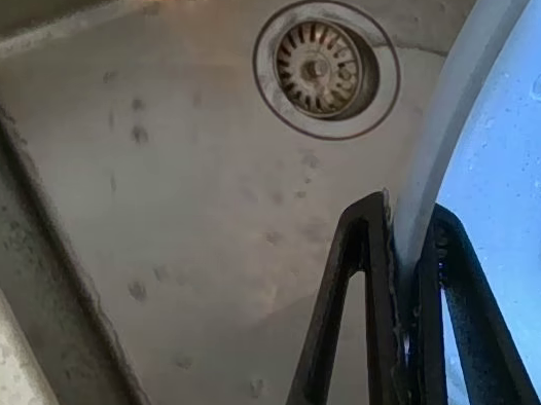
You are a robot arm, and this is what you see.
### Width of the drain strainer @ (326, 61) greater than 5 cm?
yes

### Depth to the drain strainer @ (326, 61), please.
It's about 540 mm away.

